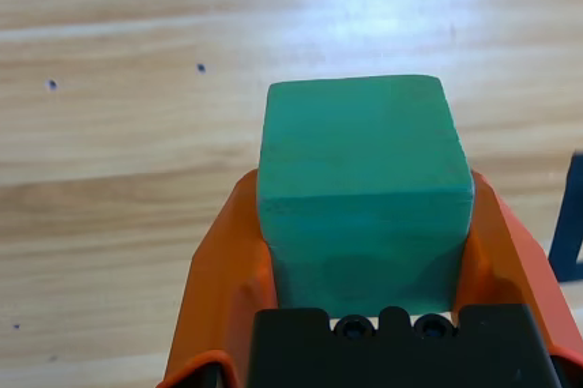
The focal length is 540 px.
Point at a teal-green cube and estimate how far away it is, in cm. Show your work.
Position in the image: (367, 195)
Opposite edges: (257, 202), (472, 190)
Size in pixels = √((472 - 257)² + (202 - 190)²) = 215 px
Actual size ≈ 4.1 cm
Distance from the camera = focal length · actual size / size in pixels = 540 · 4.1 / 215 = 10.3 cm
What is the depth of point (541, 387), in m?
0.068
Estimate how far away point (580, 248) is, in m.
0.329
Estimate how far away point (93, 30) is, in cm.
22.9
